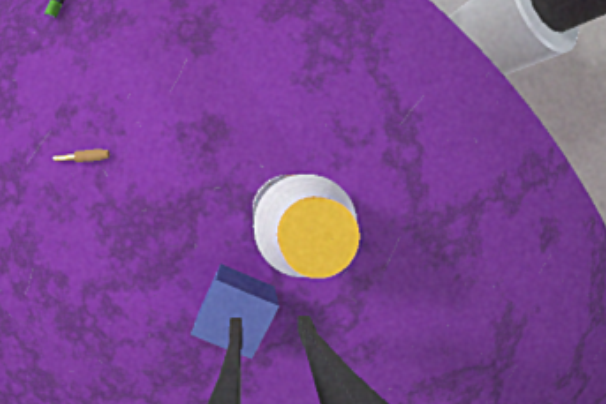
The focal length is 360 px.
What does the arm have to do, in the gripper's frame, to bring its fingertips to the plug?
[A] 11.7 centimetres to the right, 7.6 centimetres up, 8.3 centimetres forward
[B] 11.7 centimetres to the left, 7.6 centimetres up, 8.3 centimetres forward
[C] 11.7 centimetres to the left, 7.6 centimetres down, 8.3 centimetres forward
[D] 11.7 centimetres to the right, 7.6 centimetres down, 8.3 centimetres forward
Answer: B
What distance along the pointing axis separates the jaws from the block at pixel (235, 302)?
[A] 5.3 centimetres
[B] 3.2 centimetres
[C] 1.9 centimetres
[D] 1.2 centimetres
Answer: A
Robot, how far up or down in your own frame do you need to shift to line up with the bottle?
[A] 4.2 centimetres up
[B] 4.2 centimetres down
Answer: A
